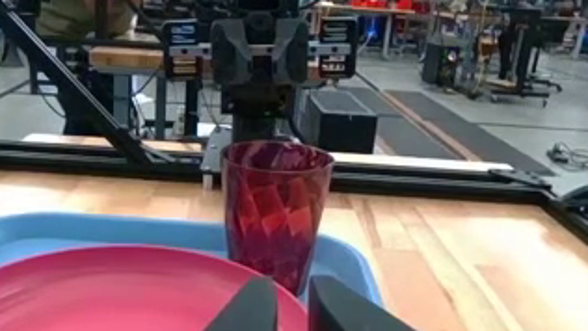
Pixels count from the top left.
Please work out how wide the cup is. Give it in centimetres. A rough figure will do.
7 centimeters
Tell me how long the cup is, end to end. Give it in centimetres. A rough figure will do.
11 centimeters
Could you estimate how far the cup is from the camera? Give it in centimetres. A rough figure will do.
45 centimeters
